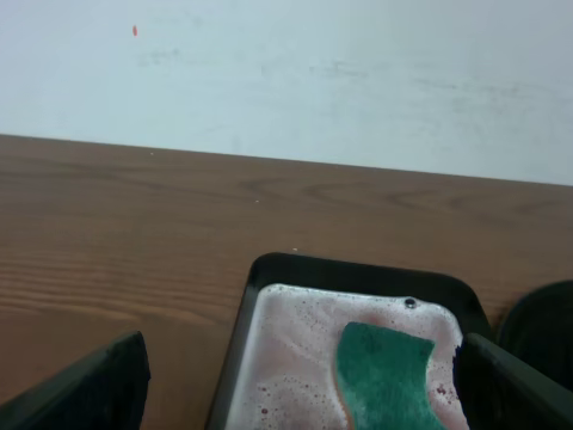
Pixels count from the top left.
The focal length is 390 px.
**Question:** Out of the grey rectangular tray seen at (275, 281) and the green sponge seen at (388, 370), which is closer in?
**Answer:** The green sponge

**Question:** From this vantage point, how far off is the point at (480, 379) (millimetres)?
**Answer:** 81 mm

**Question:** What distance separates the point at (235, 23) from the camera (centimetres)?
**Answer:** 51.0 cm

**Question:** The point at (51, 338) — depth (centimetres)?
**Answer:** 29.2 cm

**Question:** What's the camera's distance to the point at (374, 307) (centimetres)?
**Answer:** 33.3 cm

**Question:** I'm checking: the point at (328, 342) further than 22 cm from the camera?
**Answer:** Yes

